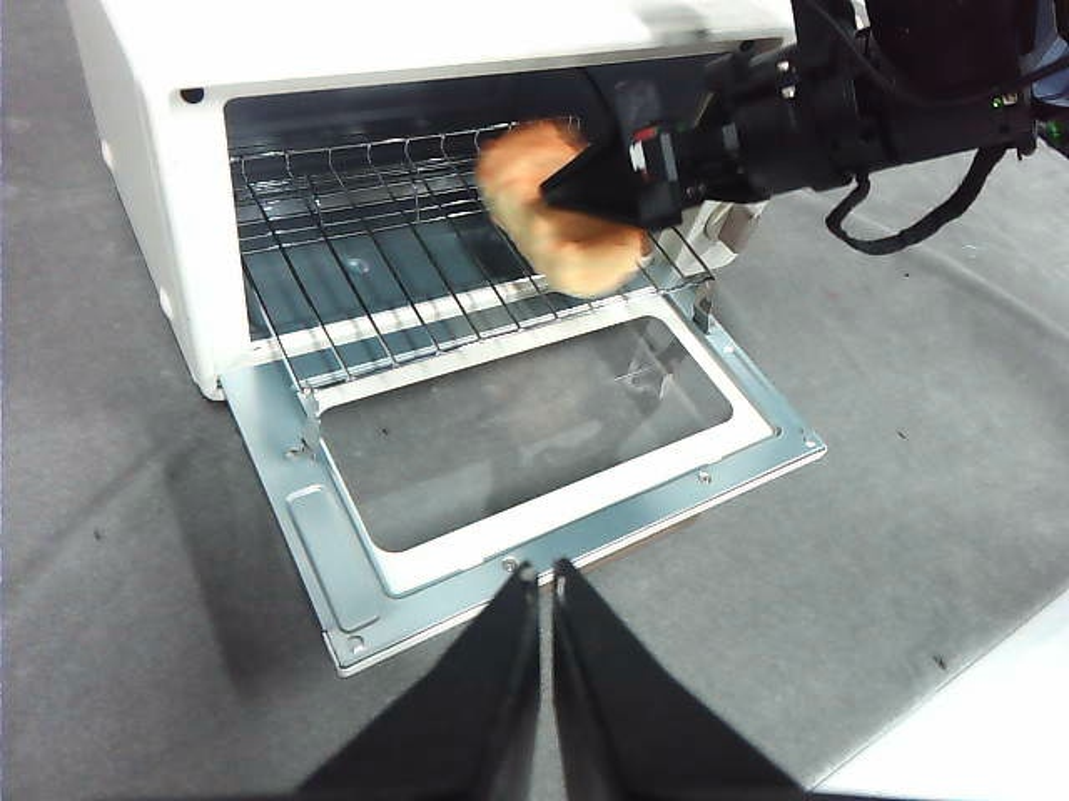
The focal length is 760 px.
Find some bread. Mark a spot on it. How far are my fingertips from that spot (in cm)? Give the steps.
Where the fingertips would meet: pixel (553, 583), depth: about 12.3 cm
Bread: pixel (550, 216), depth: about 39.5 cm
Forward = object depth - fingertip depth = 39.5 - 12.3 = 27.2 cm
Right of the fingertips: about 0.1 cm
Down from the fingertips: about -12.6 cm
Straight-line distance = sqrt(forward^2 + right^2 + down^2) = sqrt(27.2^2 + 0.1^2 + (-12.6)^2) = 30.0 cm
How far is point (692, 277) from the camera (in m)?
0.518
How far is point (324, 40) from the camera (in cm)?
27.2
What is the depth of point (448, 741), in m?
0.072
